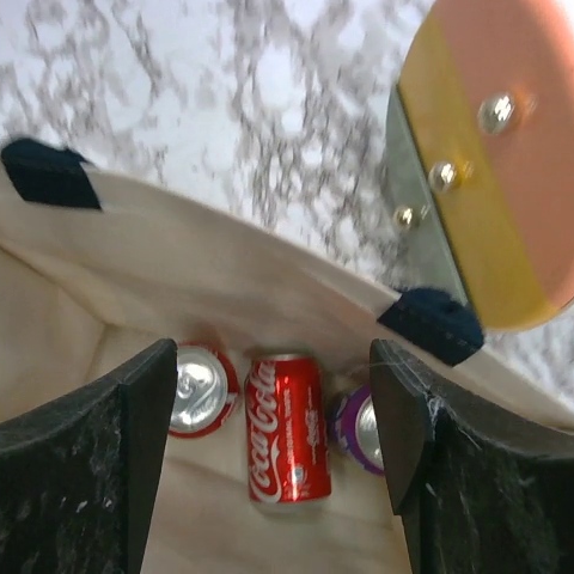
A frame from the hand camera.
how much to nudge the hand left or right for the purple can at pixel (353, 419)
right 4.6 centimeters
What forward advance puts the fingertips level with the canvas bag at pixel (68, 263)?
around 11.8 centimeters
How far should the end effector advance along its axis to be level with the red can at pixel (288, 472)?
around 3.4 centimeters
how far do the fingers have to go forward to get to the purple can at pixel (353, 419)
around 5.2 centimeters
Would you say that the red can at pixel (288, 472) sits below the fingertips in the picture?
yes
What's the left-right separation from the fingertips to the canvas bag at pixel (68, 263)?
left 13.2 centimeters
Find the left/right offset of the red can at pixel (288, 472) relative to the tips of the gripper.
right 0.3 centimeters
